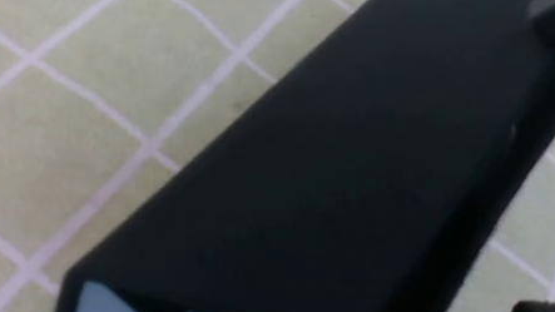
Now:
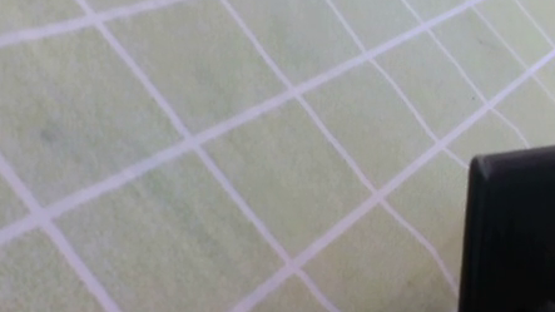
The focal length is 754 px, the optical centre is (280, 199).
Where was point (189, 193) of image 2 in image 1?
out of view
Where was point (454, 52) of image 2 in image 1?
out of view
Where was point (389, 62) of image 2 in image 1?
out of view
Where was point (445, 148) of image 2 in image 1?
out of view
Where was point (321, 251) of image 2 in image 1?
[67, 38]
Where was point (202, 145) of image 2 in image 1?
out of view
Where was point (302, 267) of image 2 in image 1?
[45, 56]
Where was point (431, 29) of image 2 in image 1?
out of view
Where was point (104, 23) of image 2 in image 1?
out of view
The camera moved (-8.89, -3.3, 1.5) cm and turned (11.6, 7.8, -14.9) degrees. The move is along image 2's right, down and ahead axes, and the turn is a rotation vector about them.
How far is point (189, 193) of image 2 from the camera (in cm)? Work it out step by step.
Same point in image 1: out of view, so can't triangulate
Estimated depth: about 17.6 cm
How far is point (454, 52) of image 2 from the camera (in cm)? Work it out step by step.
Same point in image 1: out of view, so can't triangulate
Estimated depth: about 29.3 cm
